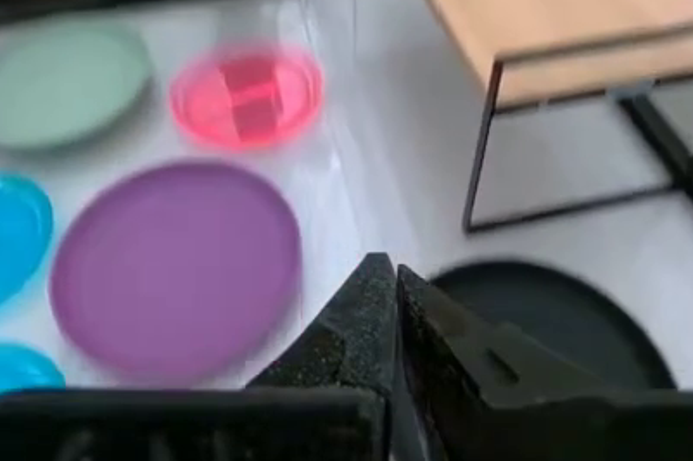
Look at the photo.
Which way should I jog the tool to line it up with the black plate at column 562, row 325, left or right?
Right.
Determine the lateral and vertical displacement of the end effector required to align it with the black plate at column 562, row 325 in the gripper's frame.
Right: 15.7 cm / down: 18.6 cm.
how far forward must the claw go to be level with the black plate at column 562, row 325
Around 24.5 cm.
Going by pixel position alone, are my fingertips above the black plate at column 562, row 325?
Yes.
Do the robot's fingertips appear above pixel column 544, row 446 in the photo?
Yes.
